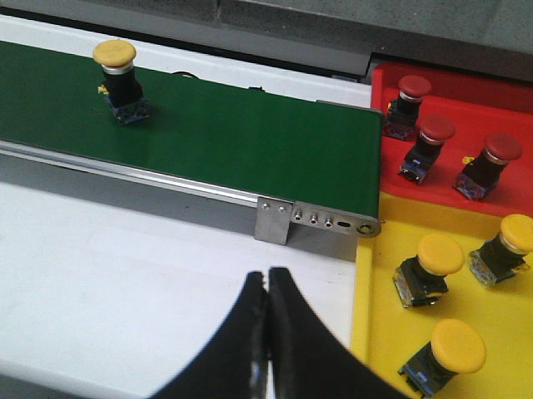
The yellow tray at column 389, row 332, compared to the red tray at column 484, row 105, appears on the left side in the image.
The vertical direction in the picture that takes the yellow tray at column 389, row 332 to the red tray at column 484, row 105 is up.
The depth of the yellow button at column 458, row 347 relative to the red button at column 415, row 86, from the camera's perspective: closer.
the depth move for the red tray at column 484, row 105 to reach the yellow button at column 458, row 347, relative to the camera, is closer
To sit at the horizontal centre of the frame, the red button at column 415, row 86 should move left.
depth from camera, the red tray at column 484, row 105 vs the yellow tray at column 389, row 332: farther
